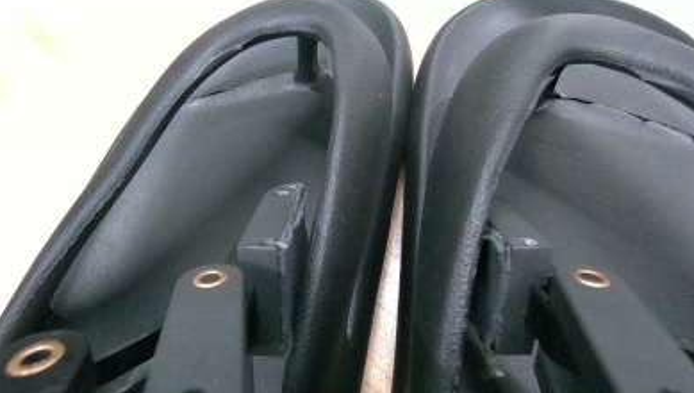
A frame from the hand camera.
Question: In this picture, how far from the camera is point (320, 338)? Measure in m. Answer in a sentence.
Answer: The camera depth at point (320, 338) is 0.079 metres.

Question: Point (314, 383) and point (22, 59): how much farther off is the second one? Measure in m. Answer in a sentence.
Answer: The depth of point (22, 59) exceeds that of point (314, 383) by 0.146 metres.

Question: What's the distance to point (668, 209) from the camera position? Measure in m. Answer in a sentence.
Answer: Looking through the camera, point (668, 209) is about 0.119 metres away.

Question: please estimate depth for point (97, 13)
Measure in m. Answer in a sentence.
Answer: Judging by eye, point (97, 13) is 0.238 metres from the camera.

